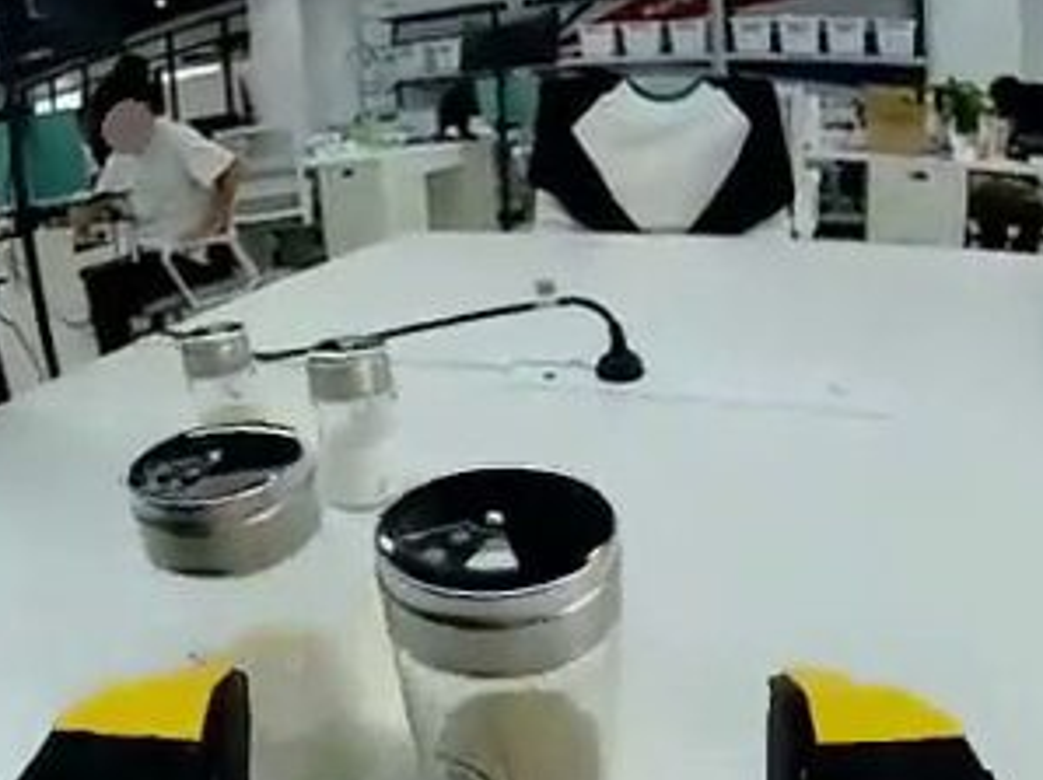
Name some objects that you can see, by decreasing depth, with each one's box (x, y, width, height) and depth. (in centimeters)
1. white storage bin: [732, 17, 42, 39]; 438.8 cm
2. white storage bin: [777, 14, 45, 42]; 422.2 cm
3. white desk: [304, 140, 190, 119]; 344.0 cm
4. green potted plant: [931, 77, 56, 63]; 249.2 cm
5. cardboard box: [864, 87, 67, 67]; 248.0 cm
6. black and white chair: [532, 70, 262, 164]; 125.2 cm
7. glass shaker jar: [178, 322, 84, 101]; 42.4 cm
8. glass shaker jar: [308, 339, 88, 172]; 37.4 cm

